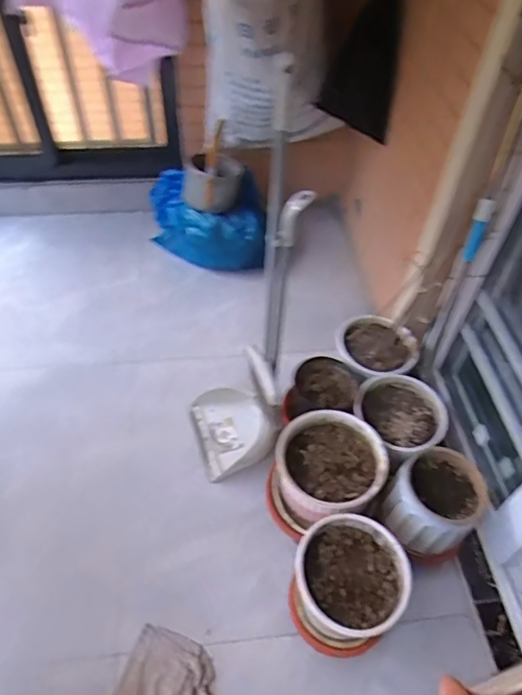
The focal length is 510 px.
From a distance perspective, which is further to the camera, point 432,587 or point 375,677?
point 432,587

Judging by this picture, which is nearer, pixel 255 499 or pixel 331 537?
pixel 331 537

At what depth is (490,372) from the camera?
126.0cm

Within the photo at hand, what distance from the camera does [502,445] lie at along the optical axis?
122.6 cm

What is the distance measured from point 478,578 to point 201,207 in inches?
50.32

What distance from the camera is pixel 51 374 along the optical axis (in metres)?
1.459

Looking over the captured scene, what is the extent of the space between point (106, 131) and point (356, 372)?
1.436 metres

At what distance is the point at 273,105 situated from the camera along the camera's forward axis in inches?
54.25

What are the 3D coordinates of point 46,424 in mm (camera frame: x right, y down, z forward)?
(-590, 213, 1407)

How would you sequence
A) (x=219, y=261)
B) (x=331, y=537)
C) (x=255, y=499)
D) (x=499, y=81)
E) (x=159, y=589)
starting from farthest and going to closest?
(x=219, y=261), (x=255, y=499), (x=159, y=589), (x=331, y=537), (x=499, y=81)

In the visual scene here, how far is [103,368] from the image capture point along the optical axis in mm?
1487

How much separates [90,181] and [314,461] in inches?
53.43

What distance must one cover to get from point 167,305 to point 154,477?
0.672 meters

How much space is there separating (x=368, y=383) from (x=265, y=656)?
676mm

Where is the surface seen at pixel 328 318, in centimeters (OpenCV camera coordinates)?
(21.5, -9.4, 163.0)

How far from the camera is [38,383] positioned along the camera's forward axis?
1454 millimetres

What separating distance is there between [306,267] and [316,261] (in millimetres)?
47

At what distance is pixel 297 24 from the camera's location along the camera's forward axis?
1.167 m

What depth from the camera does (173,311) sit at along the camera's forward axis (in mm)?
1778

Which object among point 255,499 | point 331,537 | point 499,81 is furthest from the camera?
point 255,499

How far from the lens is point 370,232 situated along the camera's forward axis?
164.3cm

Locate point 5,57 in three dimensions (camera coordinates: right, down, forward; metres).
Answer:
(-0.851, -0.964, 1.693)

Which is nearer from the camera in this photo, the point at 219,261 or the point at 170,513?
the point at 170,513
